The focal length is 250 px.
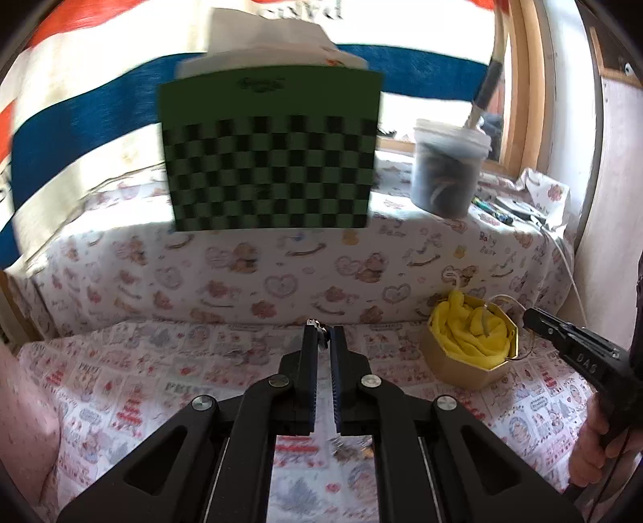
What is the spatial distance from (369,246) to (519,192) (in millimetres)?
347

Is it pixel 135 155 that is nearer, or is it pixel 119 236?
pixel 135 155

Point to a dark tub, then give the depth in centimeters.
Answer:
(446, 172), 22.2 centimeters

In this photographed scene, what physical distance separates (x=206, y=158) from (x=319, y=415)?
236mm

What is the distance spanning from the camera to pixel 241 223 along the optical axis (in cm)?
19.5

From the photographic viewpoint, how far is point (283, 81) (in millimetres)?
131

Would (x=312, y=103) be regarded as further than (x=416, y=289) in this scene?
No

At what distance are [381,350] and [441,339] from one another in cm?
6.9

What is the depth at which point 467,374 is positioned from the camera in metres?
0.202

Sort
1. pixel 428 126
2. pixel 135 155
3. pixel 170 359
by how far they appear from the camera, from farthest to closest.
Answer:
1. pixel 170 359
2. pixel 428 126
3. pixel 135 155

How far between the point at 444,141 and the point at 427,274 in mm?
149

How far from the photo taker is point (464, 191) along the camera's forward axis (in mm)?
232

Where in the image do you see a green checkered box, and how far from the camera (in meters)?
(269, 157), 0.164 meters

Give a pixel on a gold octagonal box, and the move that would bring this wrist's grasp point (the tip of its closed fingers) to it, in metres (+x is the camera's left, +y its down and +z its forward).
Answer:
(461, 364), offset (-0.141, 0.060, 0.072)

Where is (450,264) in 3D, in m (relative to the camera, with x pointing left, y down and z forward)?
(-0.153, -0.005, 0.261)

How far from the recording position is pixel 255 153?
161 millimetres

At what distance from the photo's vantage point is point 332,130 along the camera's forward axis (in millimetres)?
156

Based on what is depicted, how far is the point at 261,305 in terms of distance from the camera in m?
0.274

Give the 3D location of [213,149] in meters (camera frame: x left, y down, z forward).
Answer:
(0.079, -0.087, 0.155)

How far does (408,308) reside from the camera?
293mm
